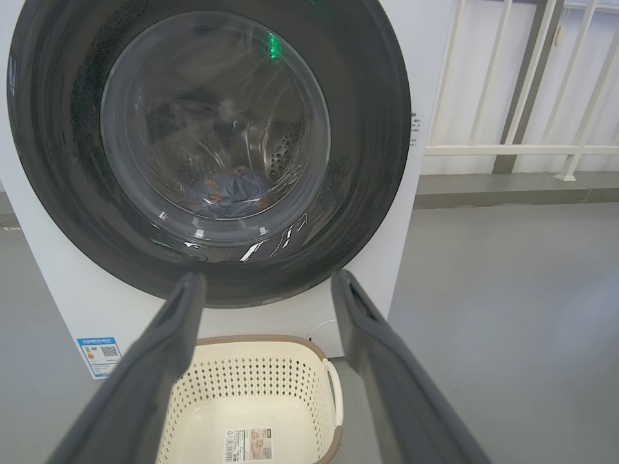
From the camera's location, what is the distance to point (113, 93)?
1.134ft

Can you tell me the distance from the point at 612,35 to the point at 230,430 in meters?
1.795

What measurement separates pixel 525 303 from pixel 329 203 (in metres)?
0.704

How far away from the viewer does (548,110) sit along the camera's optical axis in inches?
53.43

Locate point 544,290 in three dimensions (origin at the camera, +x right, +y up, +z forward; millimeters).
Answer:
(625, -158, 897)

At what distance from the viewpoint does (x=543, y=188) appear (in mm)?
1440

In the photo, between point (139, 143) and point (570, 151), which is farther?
point (570, 151)

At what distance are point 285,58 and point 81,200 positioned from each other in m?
0.306

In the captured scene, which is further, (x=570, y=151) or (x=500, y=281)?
(x=570, y=151)

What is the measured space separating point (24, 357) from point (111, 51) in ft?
2.201

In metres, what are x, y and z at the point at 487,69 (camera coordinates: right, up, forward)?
(0.694, 0.635, 1.269)

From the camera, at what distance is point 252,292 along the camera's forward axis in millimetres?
459

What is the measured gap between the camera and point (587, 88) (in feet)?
4.306

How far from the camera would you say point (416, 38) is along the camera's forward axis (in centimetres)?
37.3

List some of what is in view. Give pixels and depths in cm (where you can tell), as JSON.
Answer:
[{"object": "door", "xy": [213, 128], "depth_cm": 42.3}, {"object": "basket", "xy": [251, 377], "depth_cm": 55.9}, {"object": "clothes", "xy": [230, 190]}]

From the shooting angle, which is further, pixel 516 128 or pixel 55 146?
pixel 516 128

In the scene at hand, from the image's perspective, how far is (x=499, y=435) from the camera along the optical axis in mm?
539

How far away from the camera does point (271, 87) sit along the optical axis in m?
0.393
